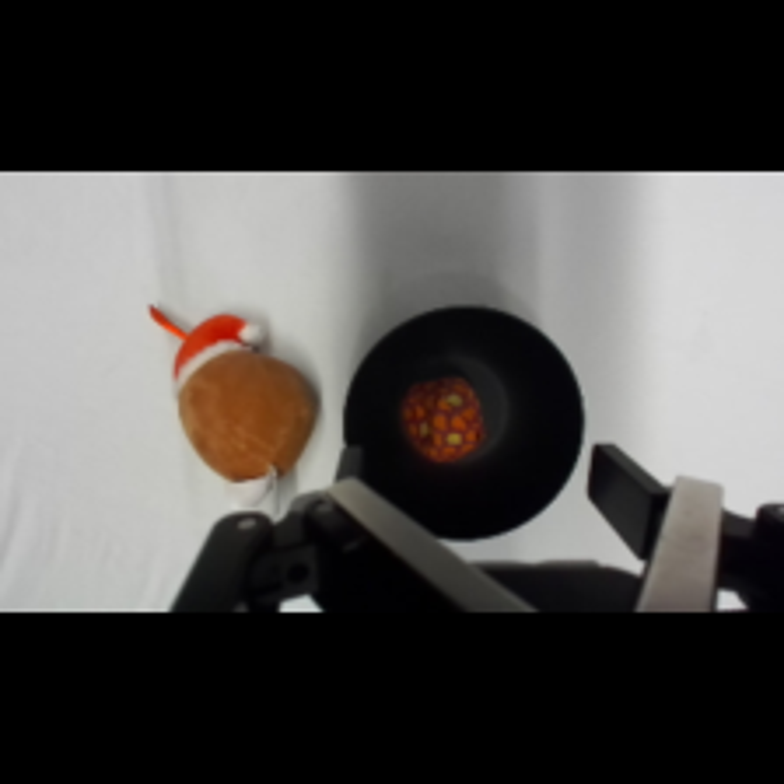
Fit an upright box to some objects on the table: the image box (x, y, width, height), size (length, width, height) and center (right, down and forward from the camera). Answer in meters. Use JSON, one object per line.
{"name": "brown plush toy", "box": [150, 308, 165, 196], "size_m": [0.149, 0.089, 0.074], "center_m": [-0.111, -0.004, 0.328]}
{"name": "black bowl", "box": [343, 308, 241, 234], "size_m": [0.175, 0.171, 0.054], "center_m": [0.056, 0.024, 0.342]}

